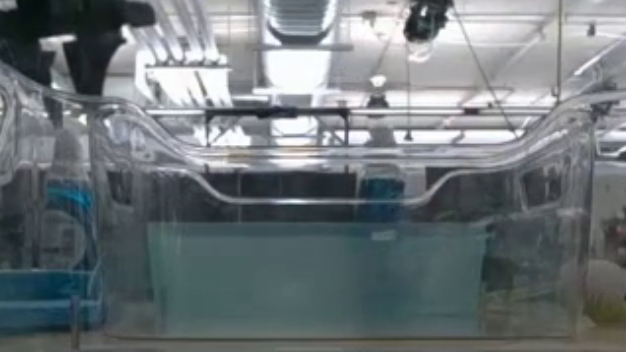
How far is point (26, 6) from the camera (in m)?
0.549
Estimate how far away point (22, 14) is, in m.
0.552
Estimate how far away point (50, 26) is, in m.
0.558
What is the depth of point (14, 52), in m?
0.570
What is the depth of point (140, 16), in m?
0.538
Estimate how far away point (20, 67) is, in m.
0.574
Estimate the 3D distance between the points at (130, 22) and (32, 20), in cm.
11.6
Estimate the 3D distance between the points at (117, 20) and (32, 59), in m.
0.121
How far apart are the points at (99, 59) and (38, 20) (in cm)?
7.1
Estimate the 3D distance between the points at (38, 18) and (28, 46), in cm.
2.7
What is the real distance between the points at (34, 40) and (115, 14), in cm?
12.3
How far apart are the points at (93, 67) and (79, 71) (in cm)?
1.9
